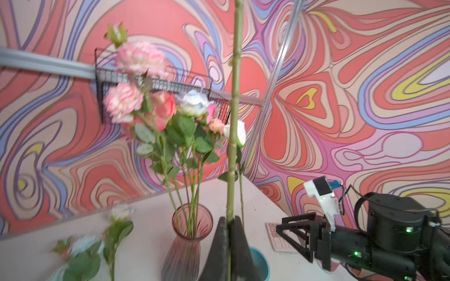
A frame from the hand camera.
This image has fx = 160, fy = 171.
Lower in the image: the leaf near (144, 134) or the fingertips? In the image, the fingertips appear lower than the leaf near (144, 134).
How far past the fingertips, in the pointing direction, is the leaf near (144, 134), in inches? That'd be 8 inches.
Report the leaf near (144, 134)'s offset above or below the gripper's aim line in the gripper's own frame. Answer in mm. You'd move 40 millimetres down.
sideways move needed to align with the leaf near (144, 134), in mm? It's 155 millimetres left.
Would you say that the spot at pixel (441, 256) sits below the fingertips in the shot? Yes.
